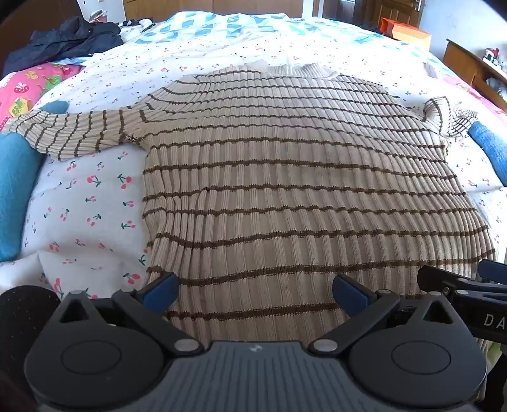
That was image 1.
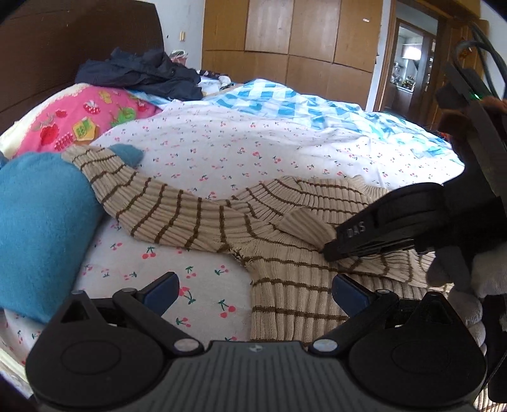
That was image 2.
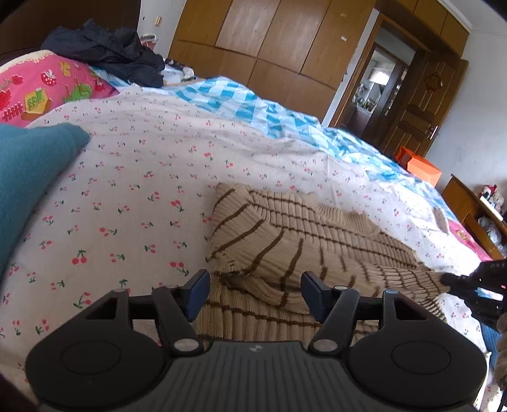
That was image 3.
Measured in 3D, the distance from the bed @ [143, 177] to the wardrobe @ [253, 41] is 217.2 cm.
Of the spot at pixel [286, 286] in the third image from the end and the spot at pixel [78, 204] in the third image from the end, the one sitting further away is the spot at pixel [78, 204] in the third image from the end.
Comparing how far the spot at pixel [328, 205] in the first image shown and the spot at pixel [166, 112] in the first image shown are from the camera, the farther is the spot at pixel [166, 112] in the first image shown.
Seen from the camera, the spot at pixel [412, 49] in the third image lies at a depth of 221.3 cm.
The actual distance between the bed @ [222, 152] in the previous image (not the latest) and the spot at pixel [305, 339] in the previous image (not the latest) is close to 34.1 cm.
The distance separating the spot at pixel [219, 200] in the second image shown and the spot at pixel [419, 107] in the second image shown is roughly 409.6 cm.
